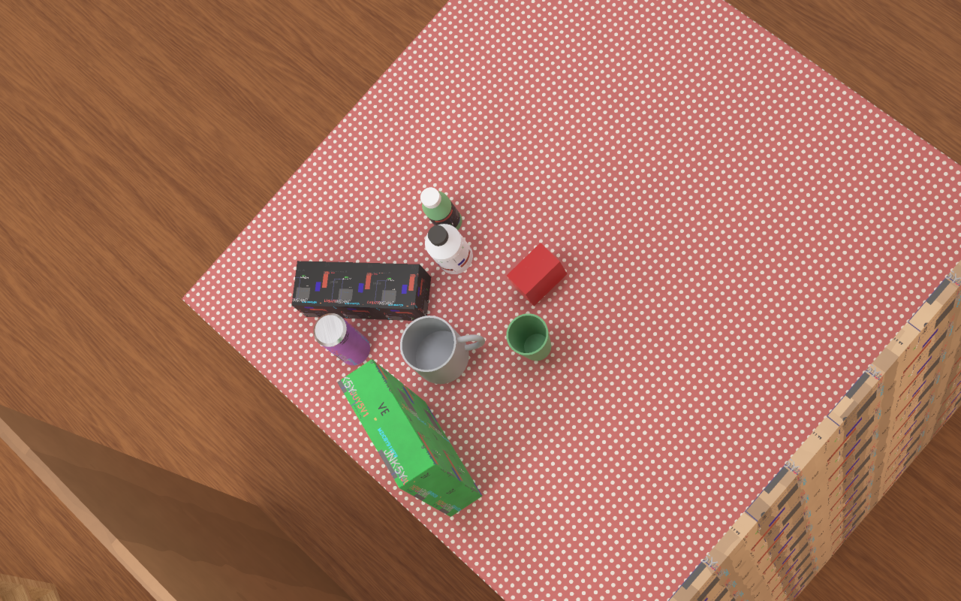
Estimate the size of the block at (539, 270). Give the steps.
Real span ≈ 7.5 cm
Opposite edges: (519, 291), (554, 257)
Span in pixels = √((554 − 519)² + (291 − 257)²) = 49 px
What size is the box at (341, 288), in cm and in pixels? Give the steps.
Real span ≈ 21.5 cm
Opposite edges: (293, 287), (428, 292)
Span in pixels = √((428 − 293)² + (292 − 287)²) = 135 px
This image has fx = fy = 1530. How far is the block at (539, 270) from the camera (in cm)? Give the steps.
Distance from the camera = focal length × real span / span in pixels = 1530 × 7.5 / 49 = 234.2 cm
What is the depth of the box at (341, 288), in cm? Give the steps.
Distance from the camera = focal length × real span / span in pixels = 1530 × 21.5 / 135 = 243.7 cm
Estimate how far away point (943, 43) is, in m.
3.333
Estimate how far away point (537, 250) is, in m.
2.362
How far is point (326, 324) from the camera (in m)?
2.336
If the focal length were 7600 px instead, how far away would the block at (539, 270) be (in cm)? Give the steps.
Distance from the camera = focal length × real span / span in pixels = 7600 × 7.5 / 49 = 1163.3 cm
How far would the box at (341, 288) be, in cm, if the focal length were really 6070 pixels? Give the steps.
Distance from the camera = focal length × real span / span in pixels = 6070 × 21.5 / 135 = 966.7 cm
